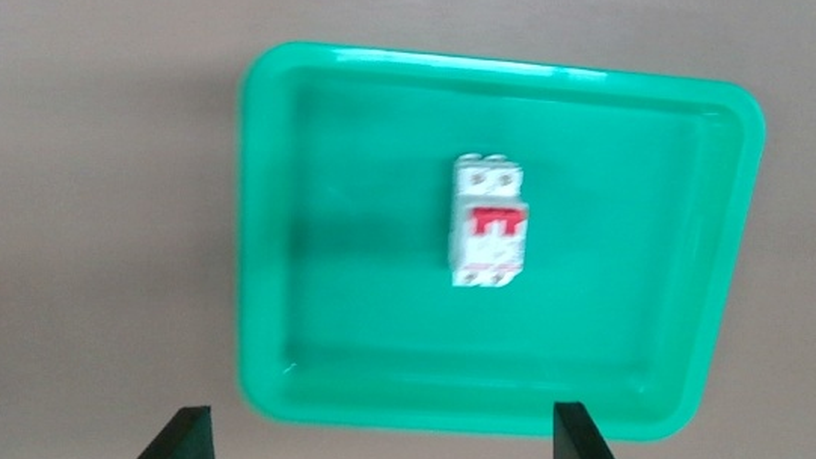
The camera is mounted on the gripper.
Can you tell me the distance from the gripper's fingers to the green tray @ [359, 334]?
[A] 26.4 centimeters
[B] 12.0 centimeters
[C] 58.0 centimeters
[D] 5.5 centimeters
A

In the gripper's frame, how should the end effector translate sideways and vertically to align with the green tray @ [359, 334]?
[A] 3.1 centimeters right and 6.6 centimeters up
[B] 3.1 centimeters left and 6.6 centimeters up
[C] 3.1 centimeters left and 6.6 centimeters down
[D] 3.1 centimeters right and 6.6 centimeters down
C

